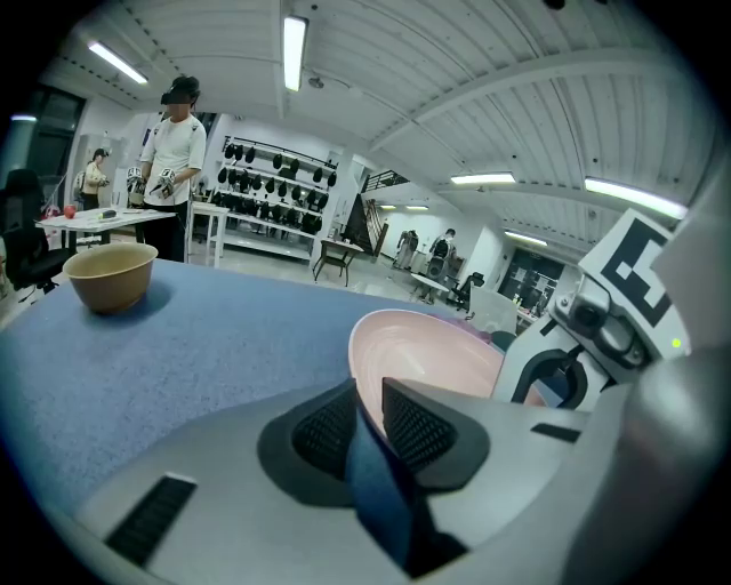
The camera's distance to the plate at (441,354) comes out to 0.23 meters.
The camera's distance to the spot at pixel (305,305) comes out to 0.25 meters.
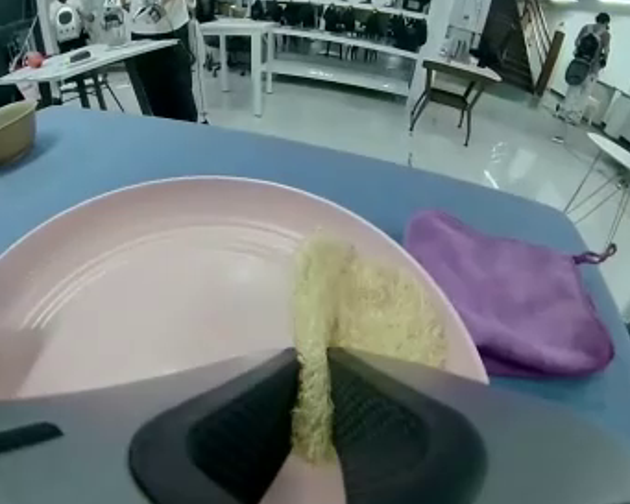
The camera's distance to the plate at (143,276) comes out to 0.15 meters.
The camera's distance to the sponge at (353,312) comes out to 0.12 meters.
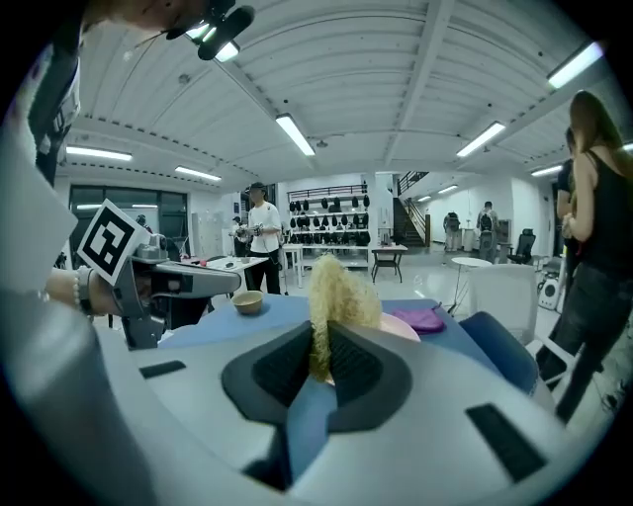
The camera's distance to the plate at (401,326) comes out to 0.30 meters.
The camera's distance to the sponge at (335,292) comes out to 0.11 meters.
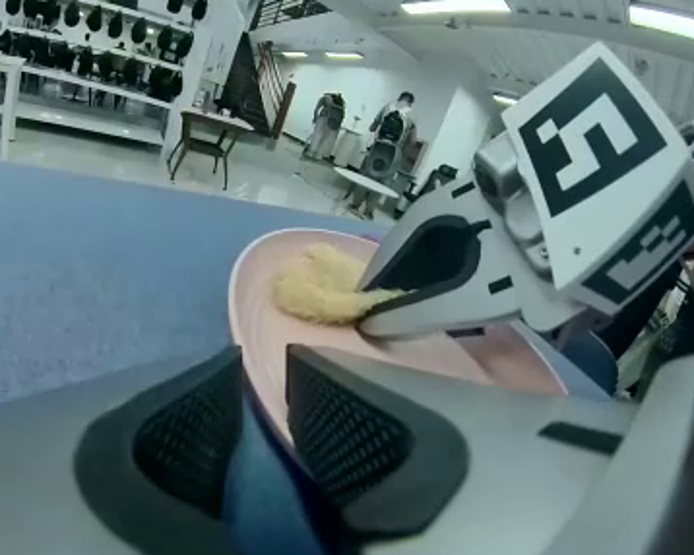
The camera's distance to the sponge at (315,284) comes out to 0.20 meters.
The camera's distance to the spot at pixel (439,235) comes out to 0.20 meters.
